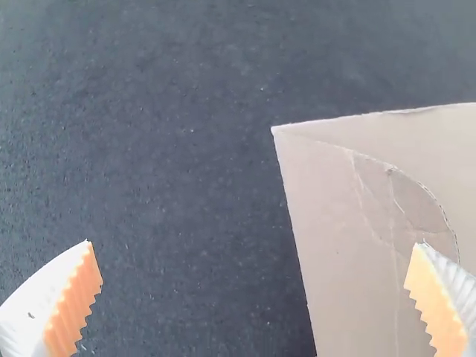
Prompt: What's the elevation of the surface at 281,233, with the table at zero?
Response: ~0.000 metres

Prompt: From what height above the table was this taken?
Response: ~0.274 metres

